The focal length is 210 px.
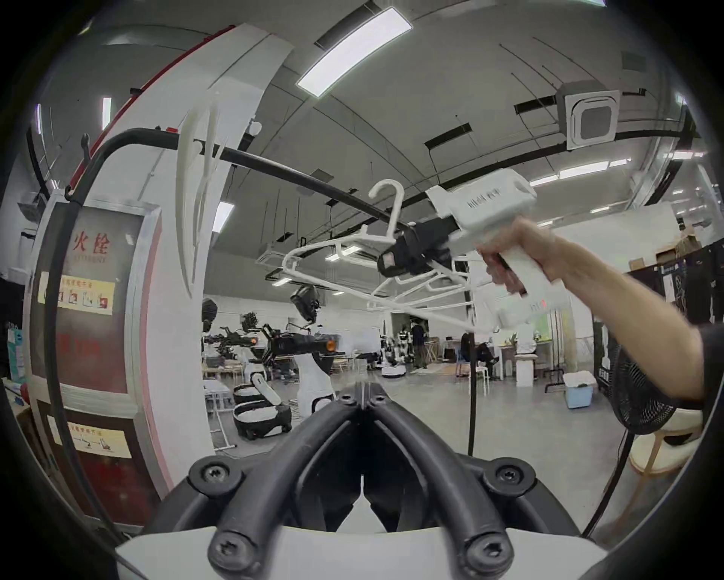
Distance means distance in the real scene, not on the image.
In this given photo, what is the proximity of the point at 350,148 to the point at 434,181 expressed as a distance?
2.09 meters

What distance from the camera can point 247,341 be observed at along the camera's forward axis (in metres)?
1.60

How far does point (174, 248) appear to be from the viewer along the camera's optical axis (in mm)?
800

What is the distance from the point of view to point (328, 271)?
6.55m

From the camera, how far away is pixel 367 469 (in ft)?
0.25

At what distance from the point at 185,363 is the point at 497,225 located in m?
1.22

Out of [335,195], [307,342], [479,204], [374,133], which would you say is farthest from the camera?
[374,133]

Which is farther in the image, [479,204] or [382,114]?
[382,114]

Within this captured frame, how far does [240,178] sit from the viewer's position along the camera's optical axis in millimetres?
3903

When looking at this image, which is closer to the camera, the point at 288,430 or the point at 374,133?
the point at 288,430

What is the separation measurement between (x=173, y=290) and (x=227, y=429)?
2191 millimetres

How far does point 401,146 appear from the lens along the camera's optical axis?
364.4cm

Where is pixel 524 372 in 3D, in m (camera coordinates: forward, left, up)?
(3.223, -3.143, -1.569)

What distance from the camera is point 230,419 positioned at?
225.9 cm

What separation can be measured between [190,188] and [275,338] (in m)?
1.02

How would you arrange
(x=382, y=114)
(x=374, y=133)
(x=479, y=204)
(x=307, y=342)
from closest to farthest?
(x=479, y=204) < (x=307, y=342) < (x=382, y=114) < (x=374, y=133)

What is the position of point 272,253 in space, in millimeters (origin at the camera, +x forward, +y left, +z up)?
(5099, 2285, 944)

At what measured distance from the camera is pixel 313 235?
5976 mm

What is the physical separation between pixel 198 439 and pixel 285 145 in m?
4.38

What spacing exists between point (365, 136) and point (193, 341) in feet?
13.14

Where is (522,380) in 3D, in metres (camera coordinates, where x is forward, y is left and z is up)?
(3.212, -3.119, -1.738)

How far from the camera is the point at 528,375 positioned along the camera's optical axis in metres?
3.13

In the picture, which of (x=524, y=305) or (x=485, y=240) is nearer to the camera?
(x=524, y=305)
